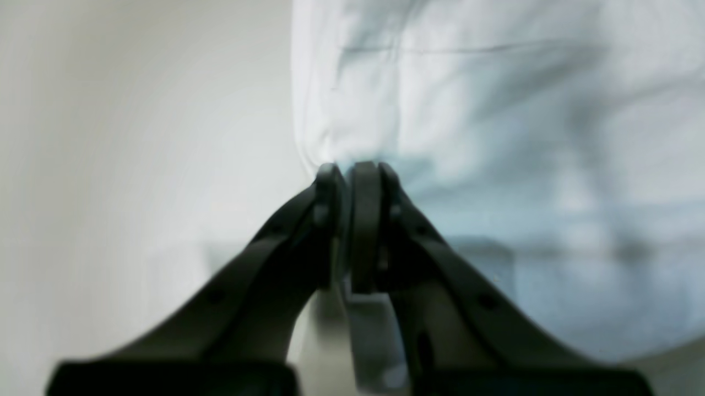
From where this photo was taken, how far away is the point at column 636, row 116?
12.6 cm.
is the camera less than 20 cm away from the point at column 624, row 114
Yes or no?
Yes.
30 cm — is the point at column 621, row 97 closer than that to the camera? Yes or no?
Yes.
Quick one: depth of the point at column 466, row 162?
12.2 cm.
I want to know how far the point at column 616, row 247 is from the camera.
11.8 cm.
